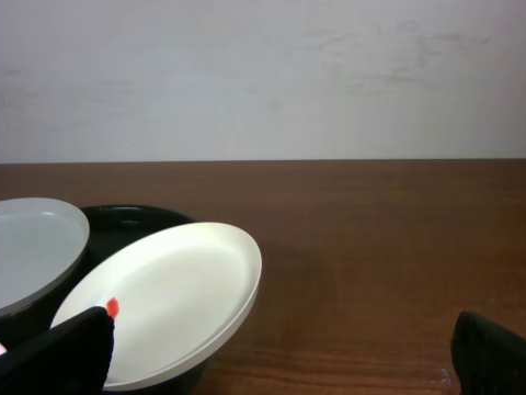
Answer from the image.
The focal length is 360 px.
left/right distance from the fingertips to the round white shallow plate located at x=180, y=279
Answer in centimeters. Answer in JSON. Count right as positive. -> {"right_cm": -10.2}
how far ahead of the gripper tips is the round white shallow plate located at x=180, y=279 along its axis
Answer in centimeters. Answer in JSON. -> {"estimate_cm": 21.8}
